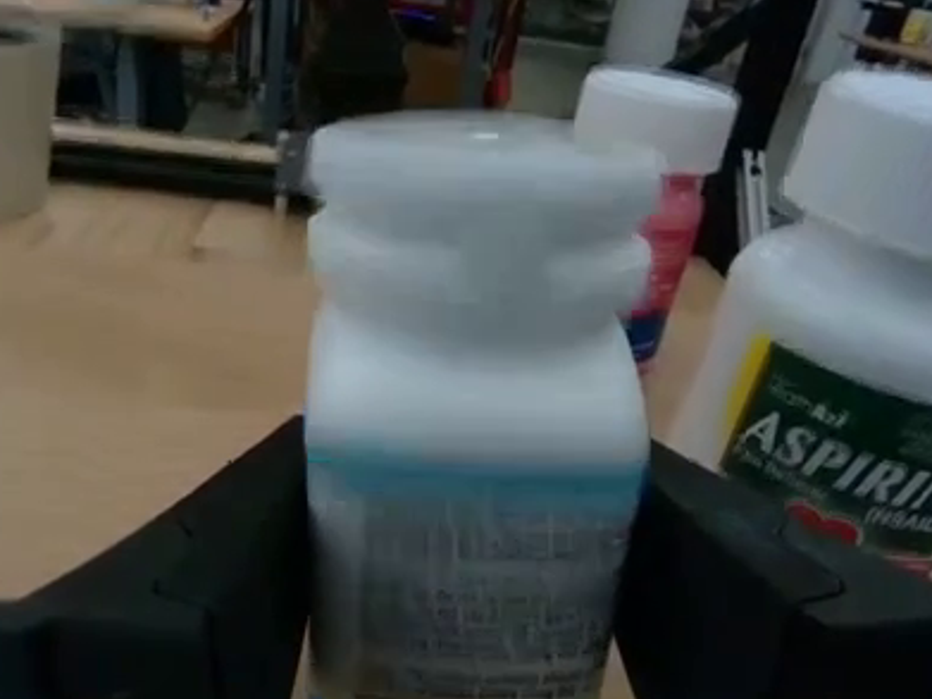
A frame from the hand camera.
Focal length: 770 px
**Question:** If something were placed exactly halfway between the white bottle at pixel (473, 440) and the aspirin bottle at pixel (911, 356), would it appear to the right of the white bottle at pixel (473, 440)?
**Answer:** Yes

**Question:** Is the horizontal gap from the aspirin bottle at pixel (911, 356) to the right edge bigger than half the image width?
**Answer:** No

